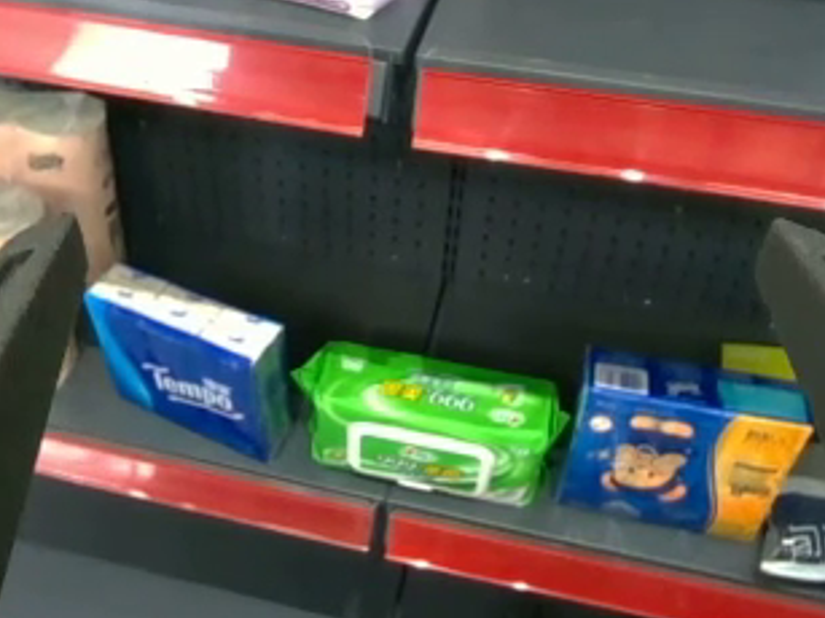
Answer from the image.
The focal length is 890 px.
Okay, and how long is the green wipes pack near 431,423?
a) 0.48 m b) 0.29 m c) 0.79 m d) 0.17 m
d)

how wide would u say the green wipes pack near 431,423 is
a) 0.19 m b) 0.10 m c) 0.05 m
b)

